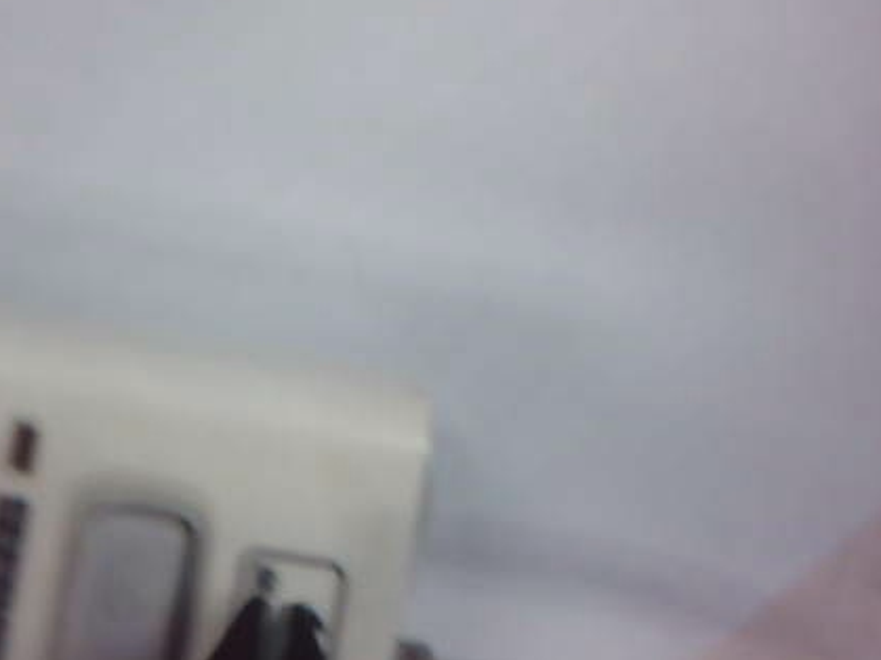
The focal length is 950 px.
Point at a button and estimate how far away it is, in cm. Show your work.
Location: (127, 591)
Edges: (65, 590), (187, 614)
Apparent size = √((187 − 65)² + (614 − 590)²) = 124 px
Physical size ≈ 1.4 cm
Depth = focal length × physical size ÷ apparent size = 950 × 1.4 ÷ 124 = 10.7 cm
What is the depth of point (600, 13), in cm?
15.3
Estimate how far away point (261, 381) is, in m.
0.117
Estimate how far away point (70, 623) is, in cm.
11.2
